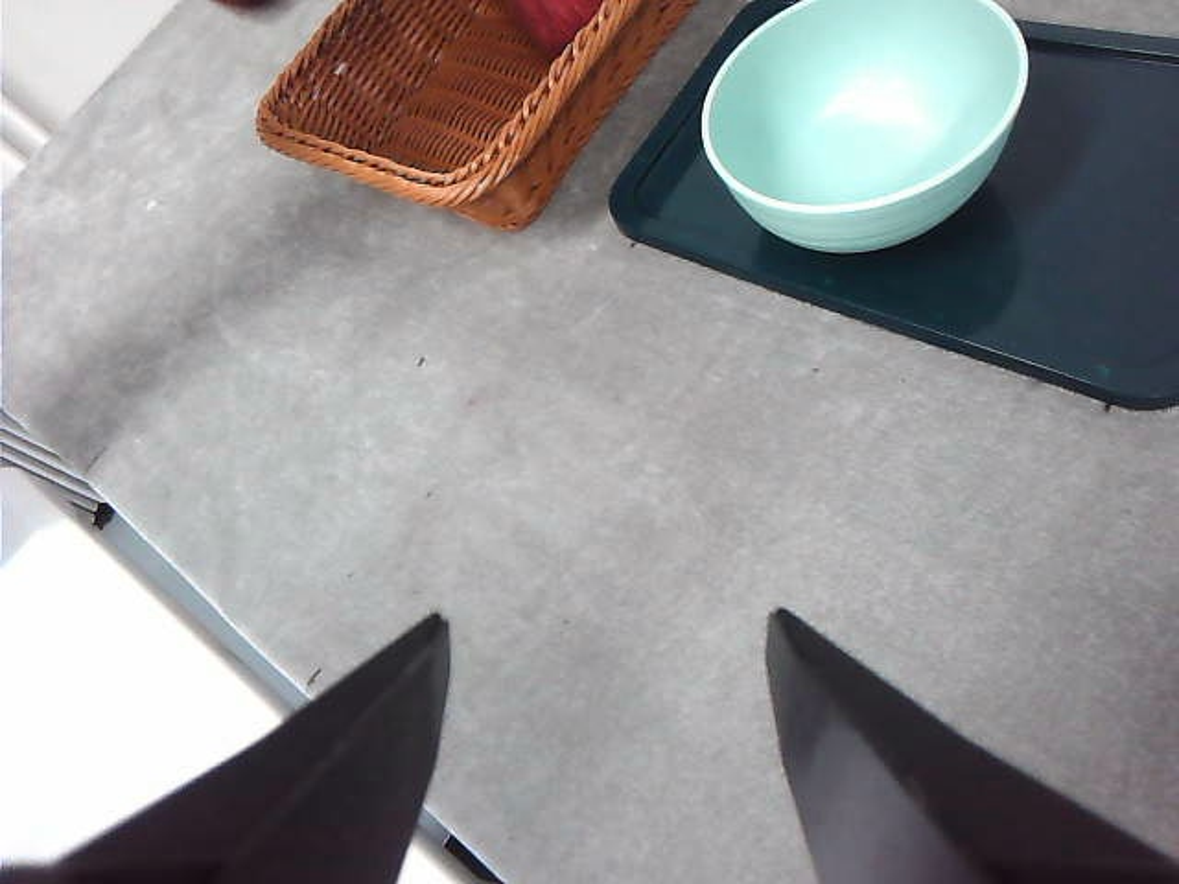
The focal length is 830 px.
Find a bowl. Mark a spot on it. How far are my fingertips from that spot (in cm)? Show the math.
Where the fingertips would meet: pixel (610, 639), depth ~ 12.3 cm
Bowl: pixel (864, 115), depth ~ 37.2 cm
Forward = object depth - fingertip depth = 37.2 - 12.3 = 24.9 cm
Right of the fingertips ~ 11.5 cm
Down from the fingertips ~ -17.5 cm
Straight-line distance = sqrt(forward**2 + right**2 + down**2) = sqrt(24.9**2 + 11.5**2 + (-17.5)**2) = 32.5 cm
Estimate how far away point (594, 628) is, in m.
0.32
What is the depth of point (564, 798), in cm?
29.9
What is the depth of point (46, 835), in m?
0.38
